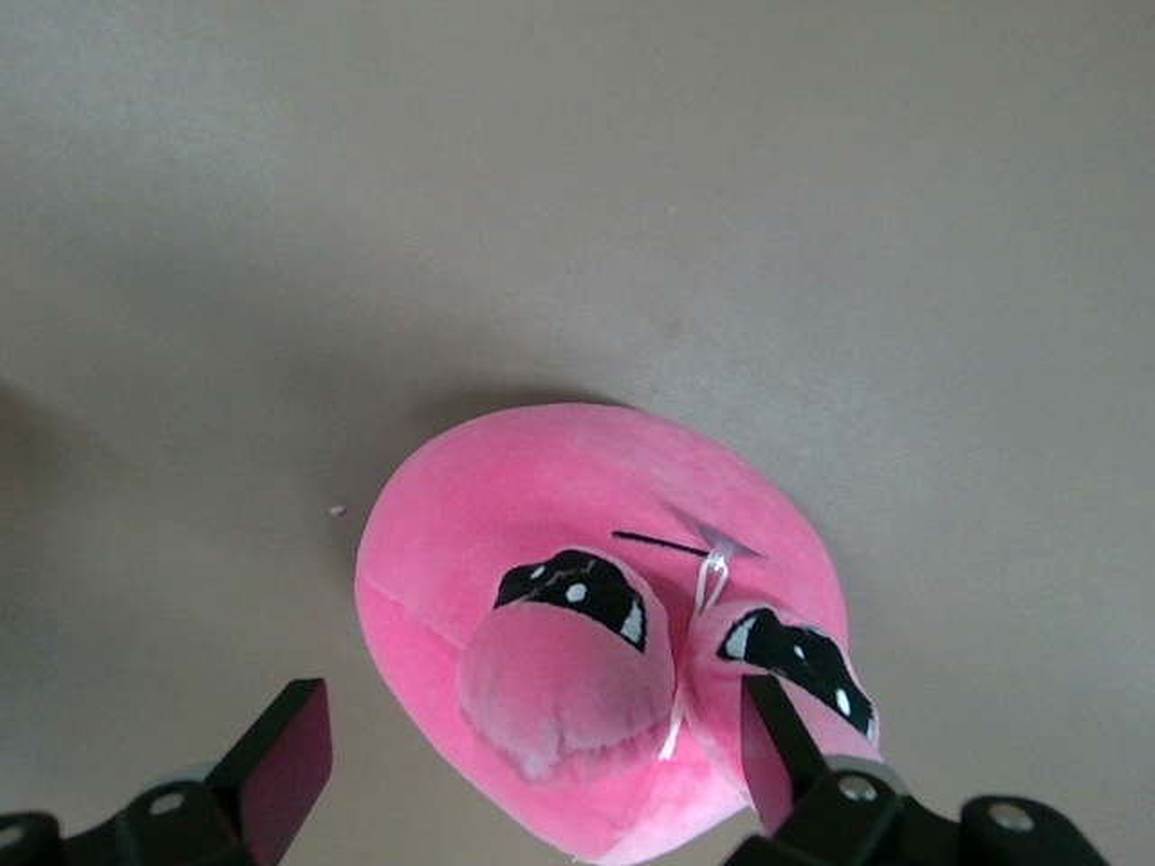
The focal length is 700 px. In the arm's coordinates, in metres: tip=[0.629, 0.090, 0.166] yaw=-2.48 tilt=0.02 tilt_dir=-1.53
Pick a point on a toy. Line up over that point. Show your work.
Toy: at (578, 632)
Spot straight below the gripper: (535, 690)
Error right in the picture ≈ 0.009 m
Error up in the picture ≈ 0.015 m
Picture right, in the arm's axes = (cos(yaw), sin(yaw)) = (cos(-2.48), sin(-2.48)) = (-0.789, -0.614)
Picture up, in the arm's axes = (-sin(yaw), cos(yaw)) = (0.614, -0.789)
Move = error right · picture right + error up · picture up = 0.009 · (-0.789, -0.614) + 0.015 · (0.614, -0.789) = (0.002, -0.017) m
New position = tip + move = (0.629, 0.090) + (0.002, -0.017) = (0.631, 0.073) m
Distance to move = √(0.002² + (-0.017)²) = 0.017 m
Lined up already (within 0.02 m)? 0.017 < 0.02, so yes
